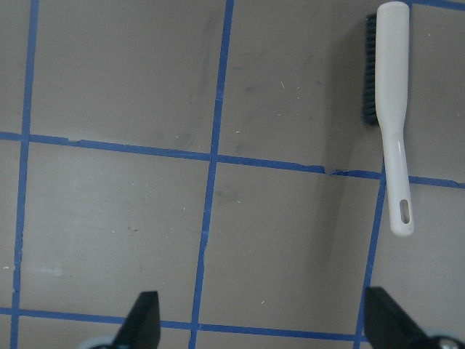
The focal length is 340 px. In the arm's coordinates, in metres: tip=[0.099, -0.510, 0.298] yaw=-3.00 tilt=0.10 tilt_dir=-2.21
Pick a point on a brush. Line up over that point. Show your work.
Brush: at (386, 49)
Going straight down, the gripper lands at: (230, 210)
Gap right in the picture ~ 0.186 m
Gap up in the picture ~ 0.195 m
Picture right, in the arm's axes = (cos(yaw), sin(yaw)) = (cos(-3.00), sin(-3.00)) = (-0.990, -0.141)
Picture up, in the arm's axes = (-sin(yaw), cos(yaw)) = (0.141, -0.990)
Move = gap right * picture right + gap up * picture up = 0.186 * (-0.990, -0.141) + 0.195 * (0.141, -0.990) = (-0.157, -0.219) m
Target = tip + move = (0.099, -0.510) + (-0.157, -0.219) = (-0.058, -0.729) m
Distance to move = sqrt((-0.157)**2 + (-0.219)**2) = 0.269 m
Lined up before the move (within 0.02 m)? 0.269 >= 0.02, so no
